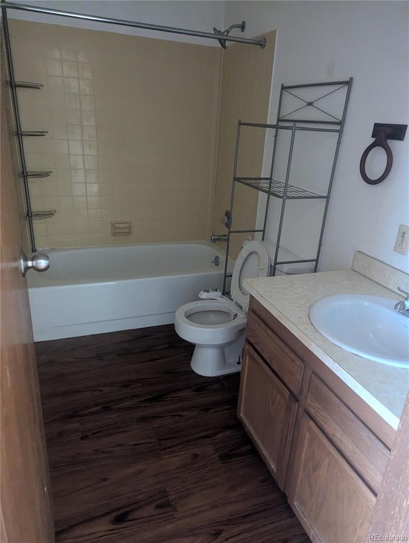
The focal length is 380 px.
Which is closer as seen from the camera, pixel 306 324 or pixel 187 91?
pixel 306 324

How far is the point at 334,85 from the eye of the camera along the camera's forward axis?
1832 millimetres

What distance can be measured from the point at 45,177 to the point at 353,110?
2.25 meters

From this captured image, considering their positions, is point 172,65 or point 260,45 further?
point 172,65

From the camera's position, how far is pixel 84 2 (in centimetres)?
265

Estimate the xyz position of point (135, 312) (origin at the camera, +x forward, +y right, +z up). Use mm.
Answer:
(2781, -499, -294)

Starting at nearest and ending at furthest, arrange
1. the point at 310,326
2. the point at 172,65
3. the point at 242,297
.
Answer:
the point at 310,326
the point at 242,297
the point at 172,65

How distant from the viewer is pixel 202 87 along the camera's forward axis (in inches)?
123

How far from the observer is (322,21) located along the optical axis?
188cm

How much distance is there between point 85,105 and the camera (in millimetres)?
2869

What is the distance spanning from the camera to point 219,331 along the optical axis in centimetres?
218

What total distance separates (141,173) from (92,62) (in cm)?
86

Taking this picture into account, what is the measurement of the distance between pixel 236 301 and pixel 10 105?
2075mm

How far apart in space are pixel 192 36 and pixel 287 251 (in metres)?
1.91

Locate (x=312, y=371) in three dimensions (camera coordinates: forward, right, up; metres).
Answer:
(1.31, 0.37, -0.34)

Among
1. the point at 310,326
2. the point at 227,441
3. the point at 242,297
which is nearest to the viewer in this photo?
the point at 310,326

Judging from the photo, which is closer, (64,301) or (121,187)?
(64,301)

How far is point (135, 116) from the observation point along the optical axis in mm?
3031

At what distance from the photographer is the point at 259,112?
2562 mm

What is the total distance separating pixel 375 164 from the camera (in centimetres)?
163

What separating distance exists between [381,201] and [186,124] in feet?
6.68

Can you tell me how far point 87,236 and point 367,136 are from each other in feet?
7.61

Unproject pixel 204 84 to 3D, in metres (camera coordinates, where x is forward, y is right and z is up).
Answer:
(3.12, 0.00, 1.52)
